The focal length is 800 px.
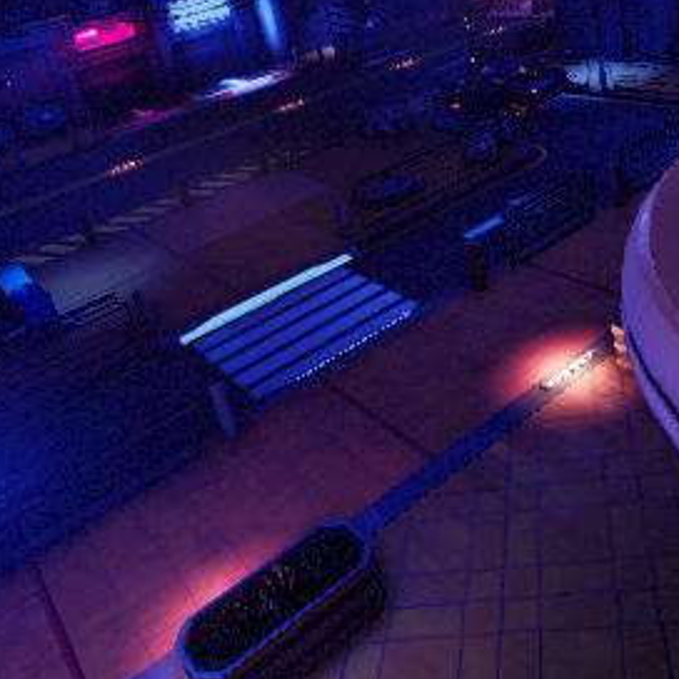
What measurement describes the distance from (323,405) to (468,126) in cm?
1340

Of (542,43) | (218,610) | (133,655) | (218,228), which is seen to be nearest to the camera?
(218,610)

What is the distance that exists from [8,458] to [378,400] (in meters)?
6.90

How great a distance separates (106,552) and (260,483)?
7.38ft

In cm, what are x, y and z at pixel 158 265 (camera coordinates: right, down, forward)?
(-457, -212, 2180)

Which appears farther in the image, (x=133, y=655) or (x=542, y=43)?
(x=542, y=43)

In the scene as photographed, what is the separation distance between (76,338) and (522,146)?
1286cm

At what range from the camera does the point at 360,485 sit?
12.4 m

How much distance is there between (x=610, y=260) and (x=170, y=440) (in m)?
8.81

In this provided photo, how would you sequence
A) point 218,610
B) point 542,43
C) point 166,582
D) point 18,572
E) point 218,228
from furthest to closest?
point 542,43 → point 218,228 → point 18,572 → point 166,582 → point 218,610

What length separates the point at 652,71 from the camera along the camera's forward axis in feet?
84.6

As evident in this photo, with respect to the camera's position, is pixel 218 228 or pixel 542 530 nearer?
pixel 542 530

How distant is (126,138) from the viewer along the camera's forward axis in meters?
36.6

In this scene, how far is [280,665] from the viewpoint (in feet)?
31.8

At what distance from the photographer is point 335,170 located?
24887mm

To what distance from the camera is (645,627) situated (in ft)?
29.8

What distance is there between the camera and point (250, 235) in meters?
22.0

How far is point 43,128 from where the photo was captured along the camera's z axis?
3949 centimetres

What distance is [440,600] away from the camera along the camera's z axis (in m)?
10.3

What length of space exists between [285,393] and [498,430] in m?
4.23

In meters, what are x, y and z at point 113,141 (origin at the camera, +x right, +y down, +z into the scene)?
(-9.96, -9.16, 36.72)

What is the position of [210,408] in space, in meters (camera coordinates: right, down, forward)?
(-2.21, 1.06, 15.68)

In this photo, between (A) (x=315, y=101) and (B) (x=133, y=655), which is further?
(A) (x=315, y=101)
